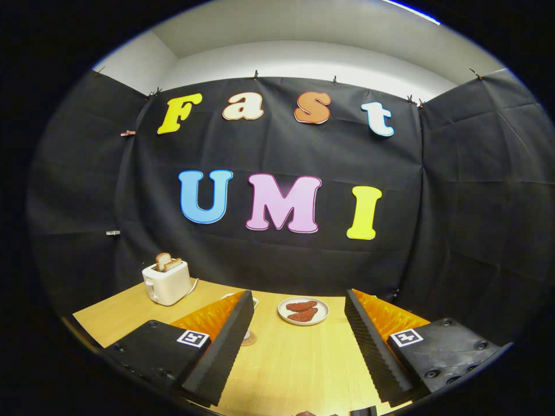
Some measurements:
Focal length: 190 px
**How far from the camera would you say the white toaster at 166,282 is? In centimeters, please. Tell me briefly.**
The white toaster at 166,282 sits 58.7 centimeters from the camera.

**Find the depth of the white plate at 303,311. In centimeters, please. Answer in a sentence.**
The white plate at 303,311 lies at roughly 61.7 centimeters from the camera.

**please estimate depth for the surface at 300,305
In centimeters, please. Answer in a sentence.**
The camera sees the surface at 300,305 at a depth of 64.9 centimeters.

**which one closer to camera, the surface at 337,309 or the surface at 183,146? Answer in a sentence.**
For the surface at 337,309 versus the surface at 183,146, closer to the camera is the surface at 337,309.

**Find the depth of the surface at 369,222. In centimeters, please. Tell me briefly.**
The surface at 369,222 is at a depth of 87.5 centimeters.

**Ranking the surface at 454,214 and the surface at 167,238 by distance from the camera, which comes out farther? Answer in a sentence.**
For the surface at 454,214 versus the surface at 167,238, the deeper object is the surface at 167,238.

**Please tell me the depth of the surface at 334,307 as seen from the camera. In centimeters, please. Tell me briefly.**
The surface at 334,307 sits 66.0 centimeters from the camera.

